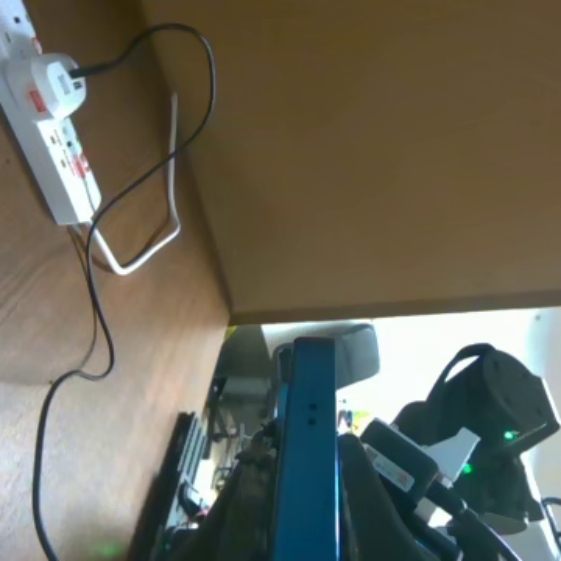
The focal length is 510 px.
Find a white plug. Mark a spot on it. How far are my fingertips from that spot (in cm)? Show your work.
Where the fingertips would meet: pixel (312, 460), depth ≈ 9.5 cm
White plug: pixel (47, 92), depth ≈ 41.5 cm
Forward = object depth − fingertip depth = 41.5 − 9.5 = 32.0 cm
Right of the fingertips ≈ -22.2 cm
Down from the fingertips ≈ -19.0 cm
Distance = √(forward² + right² + down²) = √(32.0² + (-22.2)² + (-19.0)²) = 43.3 cm
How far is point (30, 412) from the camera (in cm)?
42.6
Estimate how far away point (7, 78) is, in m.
0.412
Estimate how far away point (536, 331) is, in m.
3.079
